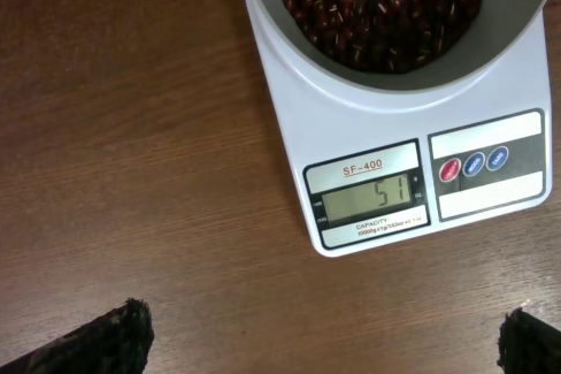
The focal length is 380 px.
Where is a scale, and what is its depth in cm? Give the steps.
Position in the image: (420, 150)
Edges: (280, 122), (551, 119)
Size in pixels = sqrt((551 - 280)**2 + (122 - 119)**2) = 271 px
Actual size ~ 15.5 cm
Distance = focal length * actual size / size in pixels = 380 * 15.5 / 271 = 21.7 cm
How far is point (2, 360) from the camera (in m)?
0.255
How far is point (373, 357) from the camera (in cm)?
27.0
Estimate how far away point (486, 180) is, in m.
0.224
